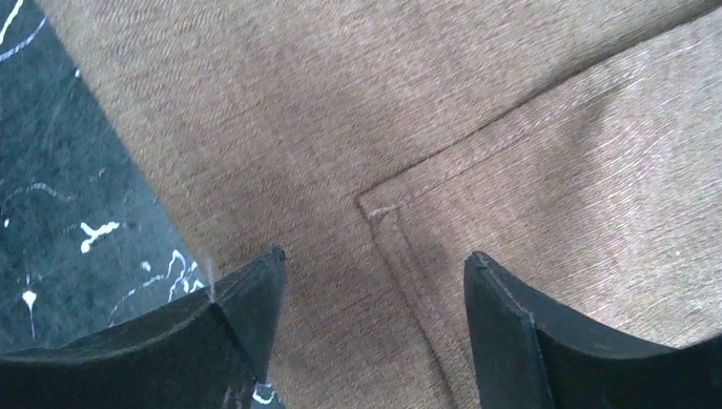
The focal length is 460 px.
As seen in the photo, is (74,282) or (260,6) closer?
(260,6)

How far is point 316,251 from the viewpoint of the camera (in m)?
0.17

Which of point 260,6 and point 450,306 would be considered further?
point 450,306

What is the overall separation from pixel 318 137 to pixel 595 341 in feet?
0.36

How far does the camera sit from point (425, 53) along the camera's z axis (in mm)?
152

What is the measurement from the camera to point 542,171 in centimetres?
16.1

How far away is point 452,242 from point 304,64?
0.08 metres

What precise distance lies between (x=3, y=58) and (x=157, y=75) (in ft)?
0.17

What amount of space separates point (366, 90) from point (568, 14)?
7.4 centimetres

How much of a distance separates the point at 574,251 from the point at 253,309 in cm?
11.9

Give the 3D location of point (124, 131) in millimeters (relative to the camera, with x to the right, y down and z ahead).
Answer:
(-73, -23, 147)

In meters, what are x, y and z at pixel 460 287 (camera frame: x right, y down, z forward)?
(0.038, 0.031, 0.168)

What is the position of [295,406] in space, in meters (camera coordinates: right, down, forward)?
(-0.025, 0.077, 0.176)

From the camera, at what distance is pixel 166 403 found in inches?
2.88

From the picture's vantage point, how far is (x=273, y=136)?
0.512ft

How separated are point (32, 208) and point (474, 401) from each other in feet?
0.57

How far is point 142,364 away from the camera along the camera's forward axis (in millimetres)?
67

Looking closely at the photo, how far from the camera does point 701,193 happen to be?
16.4cm

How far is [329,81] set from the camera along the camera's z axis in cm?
15.4

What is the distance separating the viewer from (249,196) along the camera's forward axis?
0.16 meters
